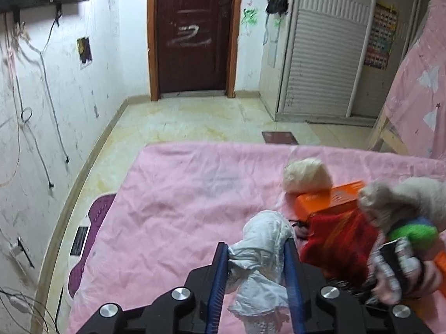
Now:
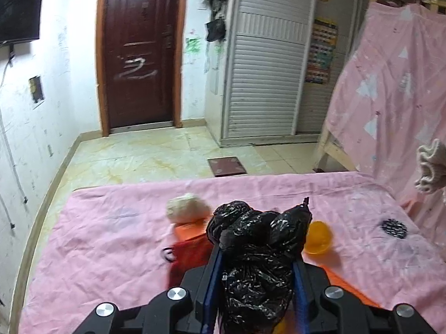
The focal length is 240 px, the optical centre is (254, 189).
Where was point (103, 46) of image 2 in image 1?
[155, 12]
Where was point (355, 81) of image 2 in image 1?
[417, 69]
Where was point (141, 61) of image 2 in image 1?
[195, 28]
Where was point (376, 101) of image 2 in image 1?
[437, 93]
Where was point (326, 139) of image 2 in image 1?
[383, 124]
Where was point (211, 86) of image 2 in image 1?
[268, 58]
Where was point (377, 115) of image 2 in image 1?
[437, 107]
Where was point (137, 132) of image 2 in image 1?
[188, 99]
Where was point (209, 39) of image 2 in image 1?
[269, 11]
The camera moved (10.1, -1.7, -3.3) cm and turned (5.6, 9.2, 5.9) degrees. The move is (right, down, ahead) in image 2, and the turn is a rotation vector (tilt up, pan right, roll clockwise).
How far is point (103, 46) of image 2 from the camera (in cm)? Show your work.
In image 1: (155, 12)
Lens distortion: too large to triangulate
Depth by eye ≈ 168.9 cm
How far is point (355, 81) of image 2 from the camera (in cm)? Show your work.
In image 1: (417, 69)
Lens distortion: too large to triangulate
Depth by eye ≈ 149.8 cm
